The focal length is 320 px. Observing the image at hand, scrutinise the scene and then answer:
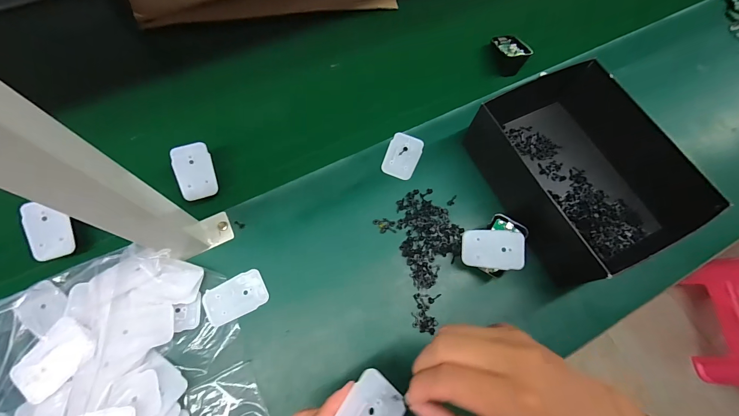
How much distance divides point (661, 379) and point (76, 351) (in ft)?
5.29

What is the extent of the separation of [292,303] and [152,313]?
0.14 m

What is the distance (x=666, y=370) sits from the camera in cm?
111.9

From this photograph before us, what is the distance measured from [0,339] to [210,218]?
0.752ft

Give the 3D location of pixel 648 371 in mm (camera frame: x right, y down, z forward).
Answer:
(992, 581, 1146)

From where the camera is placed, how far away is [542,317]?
1.241 feet

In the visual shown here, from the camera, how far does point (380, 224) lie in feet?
1.35

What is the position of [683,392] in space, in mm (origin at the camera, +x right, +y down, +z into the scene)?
(1076, 630, 1104)

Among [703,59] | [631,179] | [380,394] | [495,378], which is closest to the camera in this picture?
[495,378]

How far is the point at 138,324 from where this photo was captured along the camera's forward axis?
33.9 centimetres

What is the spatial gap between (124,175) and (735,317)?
155.9 centimetres

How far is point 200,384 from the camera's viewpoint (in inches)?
13.27

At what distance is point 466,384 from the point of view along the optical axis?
0.19 metres

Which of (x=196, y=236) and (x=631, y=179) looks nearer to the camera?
(x=196, y=236)

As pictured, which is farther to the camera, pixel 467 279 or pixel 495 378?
pixel 467 279

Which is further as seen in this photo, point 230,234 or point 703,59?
point 703,59

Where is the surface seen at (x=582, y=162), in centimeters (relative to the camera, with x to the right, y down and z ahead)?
(30.2, -6.4, 45.7)

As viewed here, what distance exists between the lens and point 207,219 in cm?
40.1

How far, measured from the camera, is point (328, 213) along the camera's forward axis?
0.41 meters

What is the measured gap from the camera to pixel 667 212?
40.7cm

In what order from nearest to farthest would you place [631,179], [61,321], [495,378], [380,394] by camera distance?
1. [495,378]
2. [380,394]
3. [61,321]
4. [631,179]

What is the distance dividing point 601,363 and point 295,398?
3.729 feet

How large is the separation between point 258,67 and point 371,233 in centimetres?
36.0
